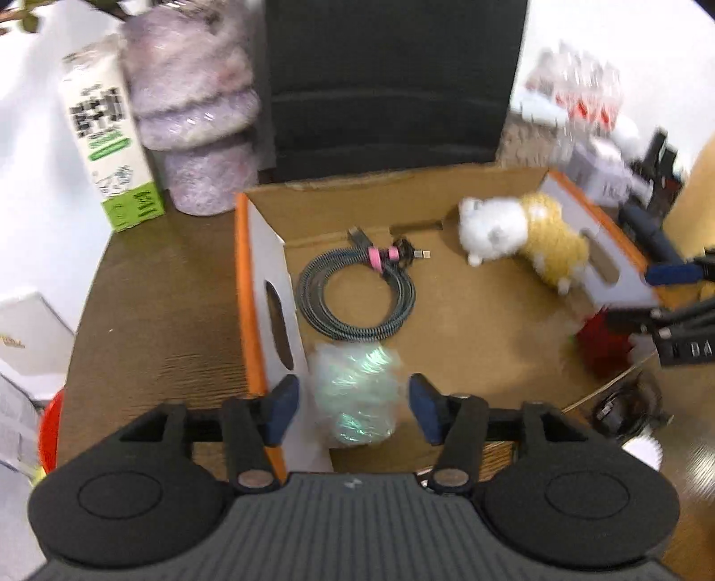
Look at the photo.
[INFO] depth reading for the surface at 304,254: 29.3 centimetres
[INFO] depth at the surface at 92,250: 43.5 centimetres
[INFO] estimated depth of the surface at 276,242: 27.9 centimetres
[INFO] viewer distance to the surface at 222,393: 21.7 centimetres
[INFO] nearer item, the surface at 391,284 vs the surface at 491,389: the surface at 491,389
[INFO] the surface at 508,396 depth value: 21.7 centimetres
